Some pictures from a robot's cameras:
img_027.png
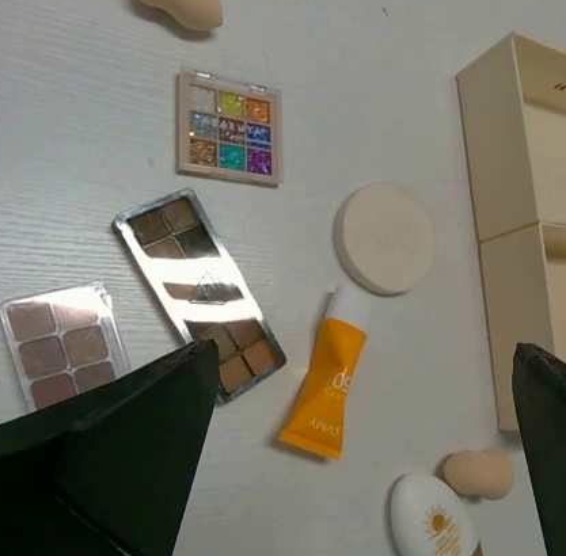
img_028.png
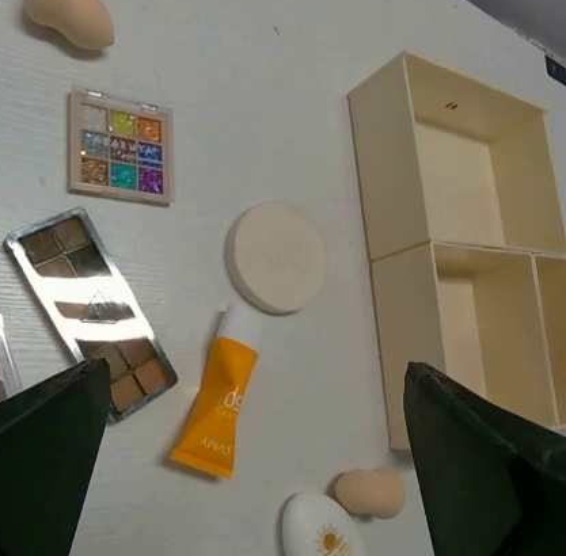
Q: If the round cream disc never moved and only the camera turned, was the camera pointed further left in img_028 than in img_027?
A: No
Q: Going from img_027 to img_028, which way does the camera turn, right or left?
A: Right
